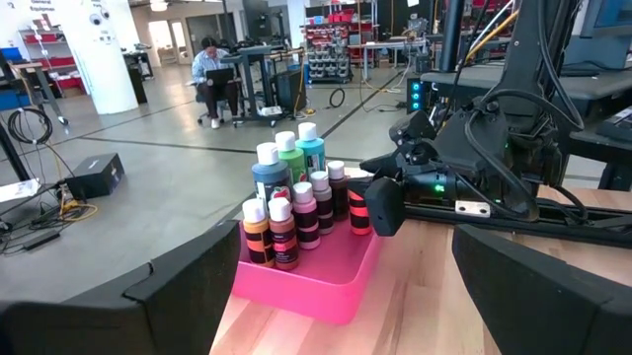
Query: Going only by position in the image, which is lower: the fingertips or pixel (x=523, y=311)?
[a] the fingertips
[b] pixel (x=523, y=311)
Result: b
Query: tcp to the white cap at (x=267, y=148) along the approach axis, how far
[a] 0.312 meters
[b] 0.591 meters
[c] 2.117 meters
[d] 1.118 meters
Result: a
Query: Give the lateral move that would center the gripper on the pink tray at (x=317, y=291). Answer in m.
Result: Left by 0.012 meters
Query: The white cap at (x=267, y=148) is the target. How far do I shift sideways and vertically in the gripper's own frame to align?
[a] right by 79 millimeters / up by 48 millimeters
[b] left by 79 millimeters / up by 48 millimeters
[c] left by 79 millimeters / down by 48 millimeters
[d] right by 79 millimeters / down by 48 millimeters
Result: c
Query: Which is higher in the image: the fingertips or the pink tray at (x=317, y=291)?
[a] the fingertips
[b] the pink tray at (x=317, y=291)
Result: a
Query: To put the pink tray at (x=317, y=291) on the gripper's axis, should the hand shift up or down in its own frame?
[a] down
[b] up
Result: a
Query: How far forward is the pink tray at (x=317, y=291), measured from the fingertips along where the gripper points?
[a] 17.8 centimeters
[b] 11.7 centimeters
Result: a
